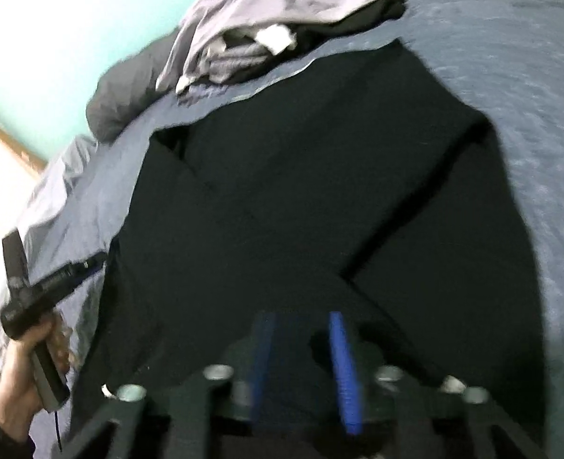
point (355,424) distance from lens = 58 mm
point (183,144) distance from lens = 455 mm
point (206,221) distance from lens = 273 mm
